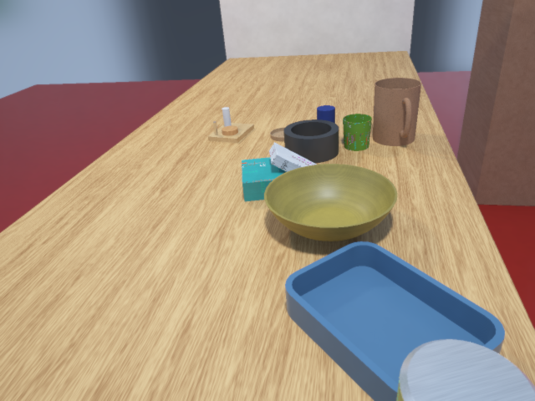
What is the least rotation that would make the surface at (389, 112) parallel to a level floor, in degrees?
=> 89°
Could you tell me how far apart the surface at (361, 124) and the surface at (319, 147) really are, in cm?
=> 9 centimetres
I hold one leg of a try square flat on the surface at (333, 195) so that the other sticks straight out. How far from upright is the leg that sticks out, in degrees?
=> 40°
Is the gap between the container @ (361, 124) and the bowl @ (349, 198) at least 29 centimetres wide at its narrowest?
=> No
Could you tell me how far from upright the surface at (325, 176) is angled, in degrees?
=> 31°
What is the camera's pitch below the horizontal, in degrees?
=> 30°
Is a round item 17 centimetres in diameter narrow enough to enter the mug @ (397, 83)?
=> No
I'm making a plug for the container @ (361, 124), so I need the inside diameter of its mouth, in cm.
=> 5 centimetres
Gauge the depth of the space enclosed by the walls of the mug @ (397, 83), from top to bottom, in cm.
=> 11 centimetres
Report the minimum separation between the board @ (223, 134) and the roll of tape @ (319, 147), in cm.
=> 12 centimetres
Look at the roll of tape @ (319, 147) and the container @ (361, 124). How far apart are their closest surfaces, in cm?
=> 1 centimetre
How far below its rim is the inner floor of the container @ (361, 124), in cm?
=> 5 centimetres
